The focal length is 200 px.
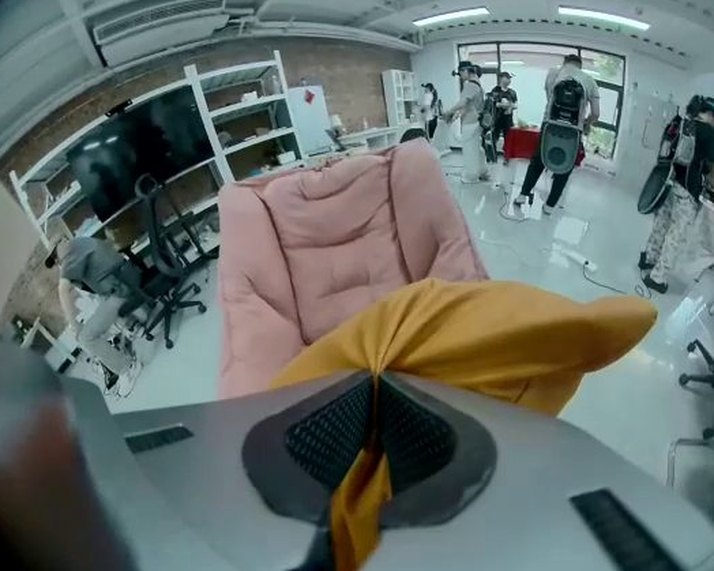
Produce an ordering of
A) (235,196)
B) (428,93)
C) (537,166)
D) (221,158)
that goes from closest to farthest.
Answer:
(235,196) < (537,166) < (221,158) < (428,93)

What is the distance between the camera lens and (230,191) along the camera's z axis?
51.2 cm

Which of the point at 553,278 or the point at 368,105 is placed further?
the point at 368,105

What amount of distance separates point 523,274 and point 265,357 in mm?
1502

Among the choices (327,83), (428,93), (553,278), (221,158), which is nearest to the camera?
(553,278)

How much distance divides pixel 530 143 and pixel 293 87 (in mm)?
2920

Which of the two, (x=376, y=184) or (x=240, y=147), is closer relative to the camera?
(x=376, y=184)

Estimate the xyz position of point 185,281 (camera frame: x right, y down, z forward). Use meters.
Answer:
(-1.846, -0.024, 1.926)

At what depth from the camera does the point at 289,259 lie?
0.571 meters

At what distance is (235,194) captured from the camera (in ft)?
1.685

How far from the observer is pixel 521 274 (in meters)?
1.139

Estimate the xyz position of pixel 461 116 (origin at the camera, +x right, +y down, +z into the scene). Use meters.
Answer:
(1.231, -2.057, 1.876)

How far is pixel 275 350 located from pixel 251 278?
7.34 inches

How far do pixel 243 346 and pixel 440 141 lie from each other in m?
3.100

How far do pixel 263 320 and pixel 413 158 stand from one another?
1.852 ft

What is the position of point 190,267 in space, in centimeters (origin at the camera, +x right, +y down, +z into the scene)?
(-187.3, -17.6, 201.1)

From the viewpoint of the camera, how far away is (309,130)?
7.446 ft

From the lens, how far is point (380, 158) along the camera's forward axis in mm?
519

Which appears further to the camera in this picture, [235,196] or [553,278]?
[553,278]

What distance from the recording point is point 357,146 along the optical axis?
1.697m

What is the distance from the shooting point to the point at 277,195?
52.8 cm

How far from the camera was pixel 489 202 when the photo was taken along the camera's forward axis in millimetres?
1898

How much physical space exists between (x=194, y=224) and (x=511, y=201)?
3774 mm
